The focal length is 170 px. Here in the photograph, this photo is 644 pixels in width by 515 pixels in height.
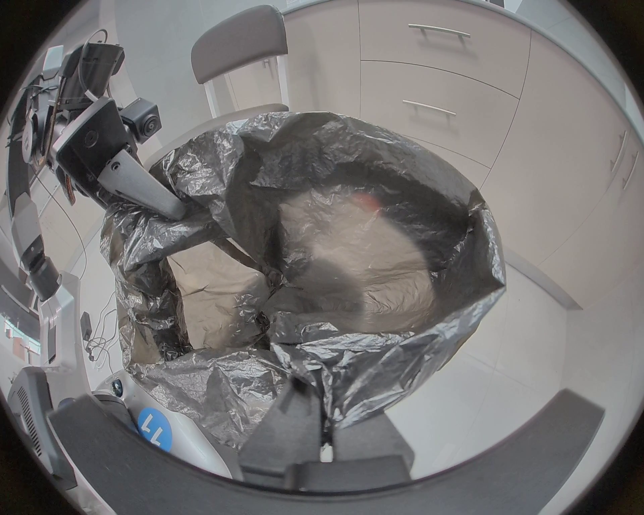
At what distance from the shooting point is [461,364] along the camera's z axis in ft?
1.243

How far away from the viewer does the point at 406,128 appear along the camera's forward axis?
0.433 m

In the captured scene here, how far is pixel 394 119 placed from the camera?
433mm

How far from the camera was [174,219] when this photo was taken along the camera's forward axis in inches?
3.39

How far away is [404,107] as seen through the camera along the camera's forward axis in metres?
0.384

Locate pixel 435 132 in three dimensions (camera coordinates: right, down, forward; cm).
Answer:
(33.5, -36.8, 38.5)

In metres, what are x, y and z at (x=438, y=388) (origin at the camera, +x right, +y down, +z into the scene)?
(0.327, 0.367, 0.356)

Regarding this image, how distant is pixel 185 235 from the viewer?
89 millimetres

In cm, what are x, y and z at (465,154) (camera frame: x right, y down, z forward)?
(42.1, -30.2, 37.2)

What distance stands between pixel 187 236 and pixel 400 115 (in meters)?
0.621

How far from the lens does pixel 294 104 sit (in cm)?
57.3

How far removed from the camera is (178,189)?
0.273 feet

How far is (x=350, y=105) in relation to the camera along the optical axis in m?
0.473
